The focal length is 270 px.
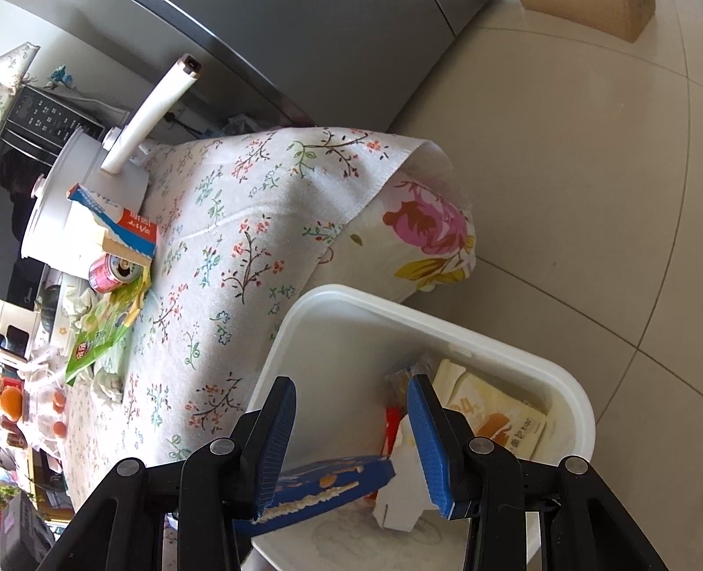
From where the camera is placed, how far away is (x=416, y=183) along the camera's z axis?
26.3 centimetres

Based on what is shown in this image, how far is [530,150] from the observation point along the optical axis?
0.437 metres

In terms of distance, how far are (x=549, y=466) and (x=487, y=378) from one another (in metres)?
0.249

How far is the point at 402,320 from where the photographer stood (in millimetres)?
190

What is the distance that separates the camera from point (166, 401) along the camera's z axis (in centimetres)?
22.8

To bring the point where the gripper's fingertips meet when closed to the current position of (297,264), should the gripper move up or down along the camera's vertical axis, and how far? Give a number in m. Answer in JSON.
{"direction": "up", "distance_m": 0.055}

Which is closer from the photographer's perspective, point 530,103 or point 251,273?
point 251,273

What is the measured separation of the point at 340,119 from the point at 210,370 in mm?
434

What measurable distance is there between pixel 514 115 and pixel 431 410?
61.2 centimetres

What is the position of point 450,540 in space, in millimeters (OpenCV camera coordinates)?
(108, 271, 239)

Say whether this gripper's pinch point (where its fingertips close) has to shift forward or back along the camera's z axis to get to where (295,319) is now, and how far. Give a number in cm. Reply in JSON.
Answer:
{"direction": "forward", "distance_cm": 9.7}

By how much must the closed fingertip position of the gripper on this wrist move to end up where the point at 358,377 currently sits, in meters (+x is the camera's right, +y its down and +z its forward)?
(0.006, 0.049, 0.164)

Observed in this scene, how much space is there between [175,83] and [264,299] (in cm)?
30.3

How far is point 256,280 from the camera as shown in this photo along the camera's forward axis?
21.1 cm

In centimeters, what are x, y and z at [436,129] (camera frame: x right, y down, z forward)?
(17.0, -31.9, 53.5)

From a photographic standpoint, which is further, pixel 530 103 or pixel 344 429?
pixel 530 103

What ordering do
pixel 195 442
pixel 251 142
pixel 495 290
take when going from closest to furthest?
pixel 195 442, pixel 251 142, pixel 495 290

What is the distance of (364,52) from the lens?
0.425 meters

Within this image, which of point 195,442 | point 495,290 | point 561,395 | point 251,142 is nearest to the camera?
point 561,395

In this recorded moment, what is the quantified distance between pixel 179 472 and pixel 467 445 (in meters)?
0.077

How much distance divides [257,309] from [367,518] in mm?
246

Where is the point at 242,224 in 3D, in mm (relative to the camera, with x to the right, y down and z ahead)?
(-86, -52, 229)

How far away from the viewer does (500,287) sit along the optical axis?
0.404 m

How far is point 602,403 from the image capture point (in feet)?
0.942

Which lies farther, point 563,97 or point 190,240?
point 563,97

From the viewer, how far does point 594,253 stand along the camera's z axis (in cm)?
34.6

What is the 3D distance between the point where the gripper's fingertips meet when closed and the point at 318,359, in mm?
121
